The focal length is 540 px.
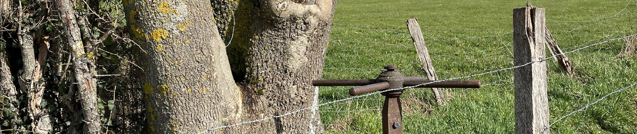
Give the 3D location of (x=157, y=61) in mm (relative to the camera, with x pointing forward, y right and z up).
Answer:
(2441, -736, 25)

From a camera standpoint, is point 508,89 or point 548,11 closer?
point 508,89

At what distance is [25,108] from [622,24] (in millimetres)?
14205

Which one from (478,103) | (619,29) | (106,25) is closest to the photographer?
(106,25)

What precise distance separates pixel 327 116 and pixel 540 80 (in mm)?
1993

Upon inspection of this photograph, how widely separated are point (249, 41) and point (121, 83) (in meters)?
0.80

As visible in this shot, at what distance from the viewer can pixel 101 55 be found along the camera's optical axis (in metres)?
2.94

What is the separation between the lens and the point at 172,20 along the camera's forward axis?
2.36 meters

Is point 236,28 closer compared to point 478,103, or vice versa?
point 236,28

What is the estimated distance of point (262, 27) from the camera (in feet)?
8.93

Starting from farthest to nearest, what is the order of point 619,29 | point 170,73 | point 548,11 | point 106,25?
point 548,11 > point 619,29 > point 106,25 > point 170,73

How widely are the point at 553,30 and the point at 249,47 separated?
12318mm

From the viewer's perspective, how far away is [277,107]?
290cm

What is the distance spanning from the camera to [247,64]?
112 inches

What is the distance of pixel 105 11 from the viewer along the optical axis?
285 cm

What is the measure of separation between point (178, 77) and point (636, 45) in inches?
269

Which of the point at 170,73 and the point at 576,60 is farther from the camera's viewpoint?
the point at 576,60

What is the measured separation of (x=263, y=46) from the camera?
9.00 feet

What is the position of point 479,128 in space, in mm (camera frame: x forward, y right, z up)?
(4375, 1316, -505)

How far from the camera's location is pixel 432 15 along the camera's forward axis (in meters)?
22.1

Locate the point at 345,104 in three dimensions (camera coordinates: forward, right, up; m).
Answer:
(4.85, 0.25, -0.34)

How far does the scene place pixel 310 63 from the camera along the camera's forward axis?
2.89 m

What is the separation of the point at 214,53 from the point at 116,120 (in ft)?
2.92
